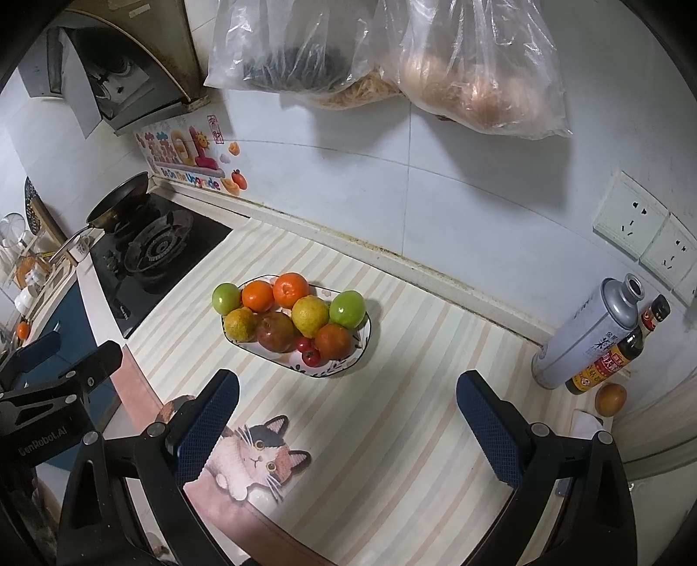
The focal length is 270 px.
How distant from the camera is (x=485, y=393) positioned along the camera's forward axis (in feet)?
0.300

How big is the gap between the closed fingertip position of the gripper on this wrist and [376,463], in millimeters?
282

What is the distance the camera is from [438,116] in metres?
0.224

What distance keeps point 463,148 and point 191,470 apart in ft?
1.199

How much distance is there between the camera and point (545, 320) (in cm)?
37.1

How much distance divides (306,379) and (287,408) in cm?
5.6

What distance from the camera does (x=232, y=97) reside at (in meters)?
0.384

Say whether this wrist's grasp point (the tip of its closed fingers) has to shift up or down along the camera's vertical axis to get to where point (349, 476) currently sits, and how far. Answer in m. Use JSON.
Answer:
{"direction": "down", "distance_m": 0.216}

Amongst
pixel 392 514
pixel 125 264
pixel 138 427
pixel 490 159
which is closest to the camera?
pixel 490 159

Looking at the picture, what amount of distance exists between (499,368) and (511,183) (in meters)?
0.292

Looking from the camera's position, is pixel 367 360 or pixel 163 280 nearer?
pixel 367 360

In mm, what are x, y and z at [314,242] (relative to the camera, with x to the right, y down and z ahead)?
(-71, -119, 589)

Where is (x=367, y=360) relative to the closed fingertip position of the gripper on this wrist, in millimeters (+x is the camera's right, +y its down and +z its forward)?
(31, 66, 292)

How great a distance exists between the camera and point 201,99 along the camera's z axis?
356mm

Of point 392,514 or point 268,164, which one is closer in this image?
point 392,514

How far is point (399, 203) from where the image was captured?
0.396 m

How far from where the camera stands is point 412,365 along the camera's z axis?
16.14 inches

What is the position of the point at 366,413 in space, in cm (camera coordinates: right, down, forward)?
(2.9, 17.4, 37.1)

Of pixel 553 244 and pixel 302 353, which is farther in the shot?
pixel 302 353

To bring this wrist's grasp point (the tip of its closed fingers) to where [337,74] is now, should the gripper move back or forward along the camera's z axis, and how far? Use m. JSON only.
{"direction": "forward", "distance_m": 0.081}

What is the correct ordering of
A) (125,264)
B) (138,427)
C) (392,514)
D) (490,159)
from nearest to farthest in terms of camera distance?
(490,159)
(392,514)
(138,427)
(125,264)

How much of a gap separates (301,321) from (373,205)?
222mm

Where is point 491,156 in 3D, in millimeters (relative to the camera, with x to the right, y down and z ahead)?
(170, -164, 253)

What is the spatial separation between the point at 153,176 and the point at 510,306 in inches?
56.84

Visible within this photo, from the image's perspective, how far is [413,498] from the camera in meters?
0.288

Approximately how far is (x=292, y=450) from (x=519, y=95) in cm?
47.9

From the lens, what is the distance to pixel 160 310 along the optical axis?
20.36 inches
